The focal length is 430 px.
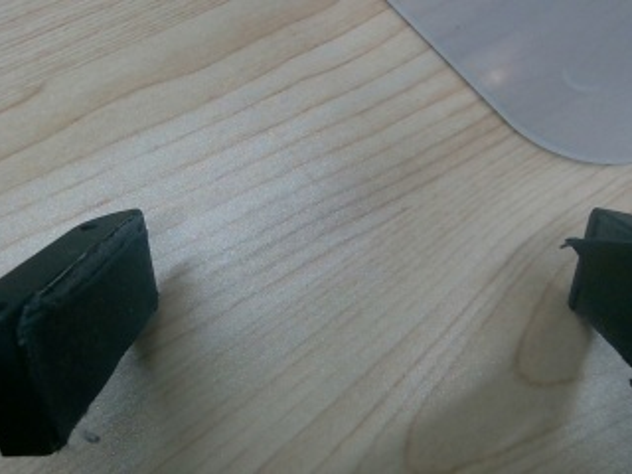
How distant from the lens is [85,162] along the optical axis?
111 mm

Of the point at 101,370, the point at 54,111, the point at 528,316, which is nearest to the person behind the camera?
the point at 101,370

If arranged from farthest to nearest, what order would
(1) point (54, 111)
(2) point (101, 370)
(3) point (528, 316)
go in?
(1) point (54, 111) → (3) point (528, 316) → (2) point (101, 370)

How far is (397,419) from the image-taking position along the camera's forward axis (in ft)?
0.28

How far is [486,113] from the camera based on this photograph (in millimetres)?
114

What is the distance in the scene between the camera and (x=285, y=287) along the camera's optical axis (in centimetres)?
9.8

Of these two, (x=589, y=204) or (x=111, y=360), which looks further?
(x=589, y=204)

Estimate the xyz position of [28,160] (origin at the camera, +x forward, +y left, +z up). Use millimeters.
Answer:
(112, 73, 19)

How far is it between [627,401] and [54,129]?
151 mm

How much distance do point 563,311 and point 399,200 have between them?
0.04 metres

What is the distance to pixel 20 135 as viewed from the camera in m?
0.12

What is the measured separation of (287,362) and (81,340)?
0.04 metres

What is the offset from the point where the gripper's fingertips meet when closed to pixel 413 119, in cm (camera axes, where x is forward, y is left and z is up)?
(0.3, -1.2, 3.3)

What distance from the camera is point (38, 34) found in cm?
12.8

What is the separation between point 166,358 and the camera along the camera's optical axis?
93 mm

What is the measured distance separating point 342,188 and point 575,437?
0.241ft

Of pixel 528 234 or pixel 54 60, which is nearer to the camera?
pixel 528 234

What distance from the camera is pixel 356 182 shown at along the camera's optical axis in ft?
0.35

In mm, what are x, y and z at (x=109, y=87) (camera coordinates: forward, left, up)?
(120, 57, 41)

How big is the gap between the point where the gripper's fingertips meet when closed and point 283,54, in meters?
0.06

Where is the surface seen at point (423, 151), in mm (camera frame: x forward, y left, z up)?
(110, -28, 22)

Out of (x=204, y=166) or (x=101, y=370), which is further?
(x=204, y=166)

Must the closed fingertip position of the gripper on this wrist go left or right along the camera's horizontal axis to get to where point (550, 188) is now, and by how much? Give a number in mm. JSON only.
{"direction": "right", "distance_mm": 45}

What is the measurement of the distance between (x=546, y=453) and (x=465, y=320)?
30 mm

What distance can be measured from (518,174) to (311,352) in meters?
0.07

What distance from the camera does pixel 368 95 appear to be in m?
0.12

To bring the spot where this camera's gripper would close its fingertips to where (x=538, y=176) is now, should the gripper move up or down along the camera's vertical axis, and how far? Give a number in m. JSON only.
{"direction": "up", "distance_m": 0.017}
